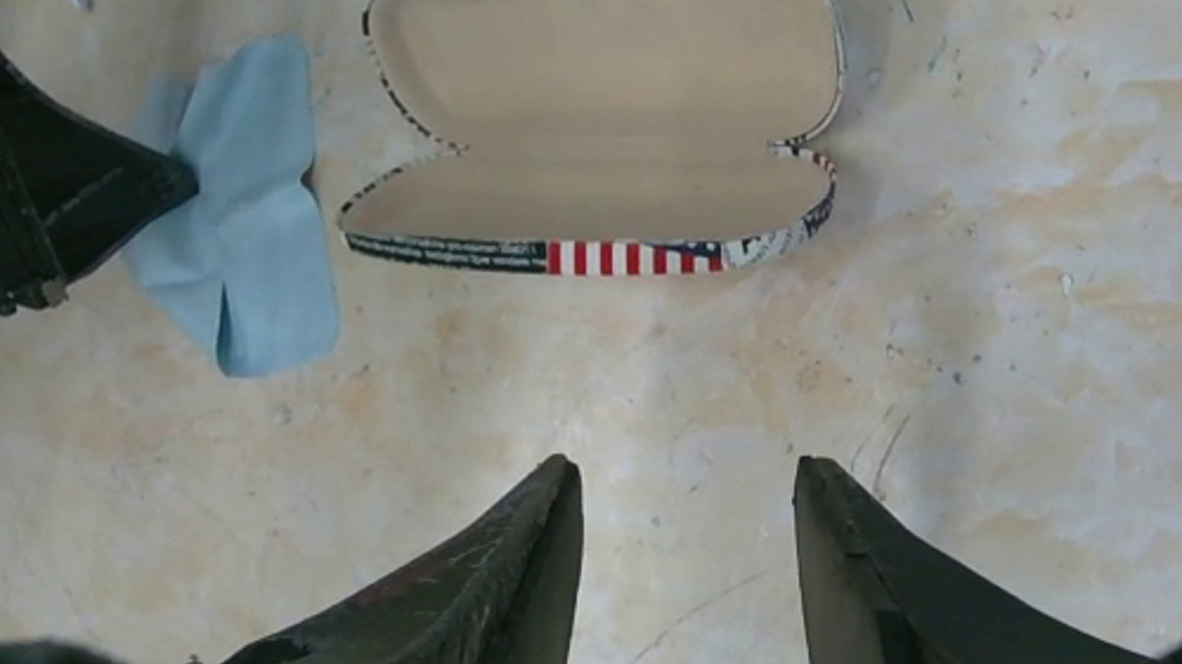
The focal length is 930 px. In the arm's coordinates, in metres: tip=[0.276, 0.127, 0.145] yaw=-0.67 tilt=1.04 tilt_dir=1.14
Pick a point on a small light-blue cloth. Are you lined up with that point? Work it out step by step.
Small light-blue cloth: at (235, 268)
Spot straight below the gripper: (868, 466)
Error right in the image ~ -0.254 m
Error up in the image ~ 0.077 m
Image right, in the arm's axes = (cos(yaw), sin(yaw)) = (cos(-0.67), sin(-0.67)) = (0.784, -0.621)
Image up, in the arm's axes = (-sin(yaw), cos(yaw)) = (0.621, 0.784)
Move = error right * image right + error up * image up = -0.254 * (0.784, -0.621) + 0.077 * (0.621, 0.784) = (-0.151, 0.218) m
Target = tip + move = (0.276, 0.127) + (-0.151, 0.218) = (0.125, 0.345) m
Length of the move = sqrt((-0.151)**2 + 0.218**2) = 0.265 m
Lined up (within 0.02 m)? 0.265 >= 0.02, so no
